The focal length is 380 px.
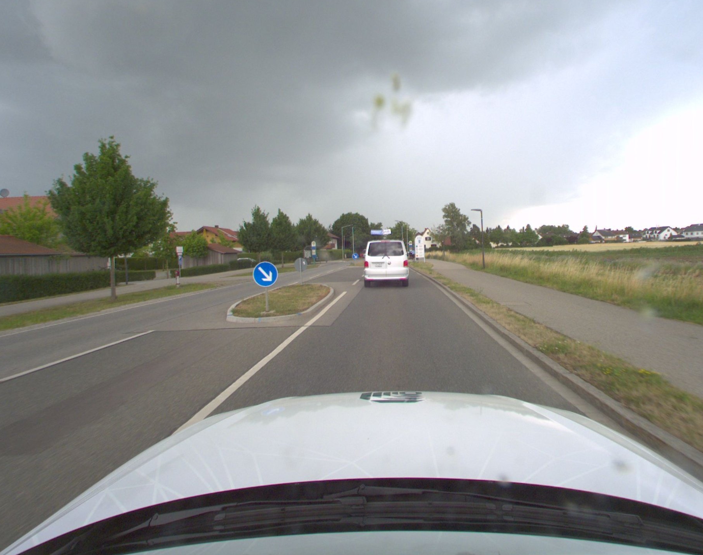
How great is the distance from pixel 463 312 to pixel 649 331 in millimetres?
3725

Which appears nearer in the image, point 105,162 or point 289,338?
point 289,338

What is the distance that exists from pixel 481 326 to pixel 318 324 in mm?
3338

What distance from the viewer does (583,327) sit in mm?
6479

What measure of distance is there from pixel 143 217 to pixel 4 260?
9.73 metres

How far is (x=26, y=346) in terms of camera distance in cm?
794

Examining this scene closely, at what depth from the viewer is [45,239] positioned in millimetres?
25816

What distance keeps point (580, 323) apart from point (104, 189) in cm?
1884

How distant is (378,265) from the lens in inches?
591

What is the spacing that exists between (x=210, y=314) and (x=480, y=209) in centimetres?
1944

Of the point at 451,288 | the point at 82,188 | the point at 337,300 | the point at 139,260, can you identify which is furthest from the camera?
the point at 139,260

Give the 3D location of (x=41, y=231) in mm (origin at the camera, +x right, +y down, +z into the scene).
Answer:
(-19699, -2988, 26131)

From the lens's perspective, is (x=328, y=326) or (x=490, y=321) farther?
(x=328, y=326)

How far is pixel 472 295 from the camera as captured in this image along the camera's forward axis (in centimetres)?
1100

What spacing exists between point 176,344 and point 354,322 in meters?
3.34

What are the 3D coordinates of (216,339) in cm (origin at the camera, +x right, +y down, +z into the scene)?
(-241, 110, 730)

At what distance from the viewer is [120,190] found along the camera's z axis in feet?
59.7

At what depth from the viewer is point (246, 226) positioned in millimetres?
37165

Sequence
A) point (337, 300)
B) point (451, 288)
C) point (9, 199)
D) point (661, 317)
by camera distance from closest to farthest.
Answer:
point (661, 317)
point (337, 300)
point (451, 288)
point (9, 199)

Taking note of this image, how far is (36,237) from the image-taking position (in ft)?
83.2

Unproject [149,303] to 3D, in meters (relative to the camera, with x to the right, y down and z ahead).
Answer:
(-7.78, 0.96, 15.75)

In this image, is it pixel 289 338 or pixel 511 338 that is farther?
pixel 289 338

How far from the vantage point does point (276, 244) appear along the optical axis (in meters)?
38.3
